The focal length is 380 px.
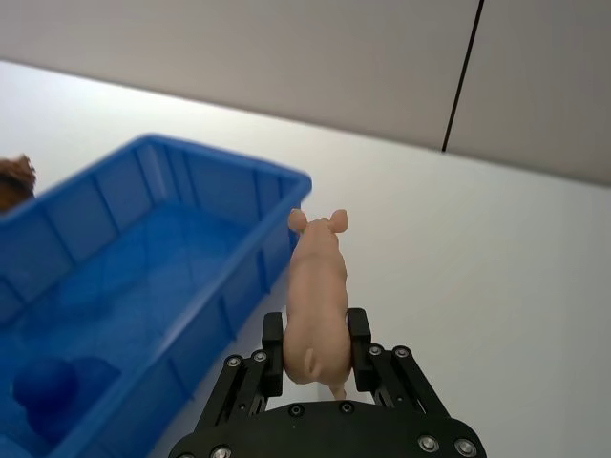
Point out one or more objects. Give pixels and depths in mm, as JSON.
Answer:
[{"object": "box", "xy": [220, 163], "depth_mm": 324}, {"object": "pink doll", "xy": [316, 286], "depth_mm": 166}]

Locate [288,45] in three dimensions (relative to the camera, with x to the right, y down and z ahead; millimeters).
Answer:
(-19, -235, 476)

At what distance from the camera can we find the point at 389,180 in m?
0.42

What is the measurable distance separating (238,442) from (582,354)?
26.2 cm

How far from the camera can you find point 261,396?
5.45 inches

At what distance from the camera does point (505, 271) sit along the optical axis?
0.32 metres

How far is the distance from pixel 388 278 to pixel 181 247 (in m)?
0.18

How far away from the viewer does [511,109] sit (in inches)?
16.04

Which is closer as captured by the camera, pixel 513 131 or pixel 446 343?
pixel 446 343

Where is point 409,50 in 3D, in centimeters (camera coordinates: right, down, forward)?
(11.8, -20.1, 41.8)

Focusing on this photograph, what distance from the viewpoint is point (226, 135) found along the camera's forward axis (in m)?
0.50

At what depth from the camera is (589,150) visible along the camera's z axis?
0.40 metres

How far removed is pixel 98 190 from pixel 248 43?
0.977 feet

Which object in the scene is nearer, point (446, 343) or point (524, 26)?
point (446, 343)

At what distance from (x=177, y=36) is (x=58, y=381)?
490 mm

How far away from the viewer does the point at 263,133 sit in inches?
19.87

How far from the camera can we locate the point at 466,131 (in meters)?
0.44

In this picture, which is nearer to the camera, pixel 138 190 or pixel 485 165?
pixel 138 190
